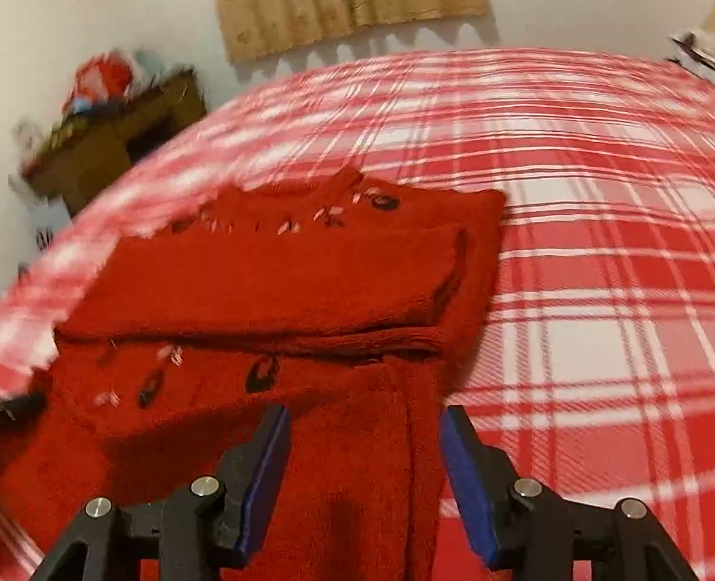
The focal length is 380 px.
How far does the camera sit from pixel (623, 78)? 568 mm
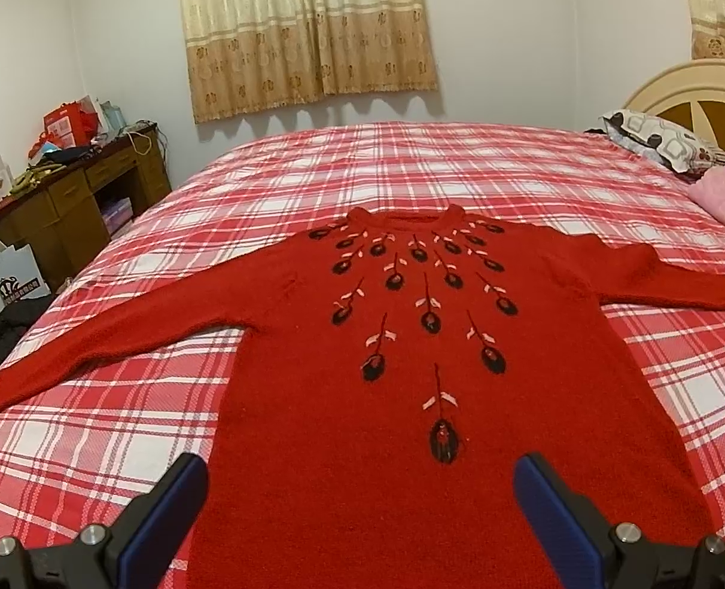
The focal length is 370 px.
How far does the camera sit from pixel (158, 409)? 280 mm
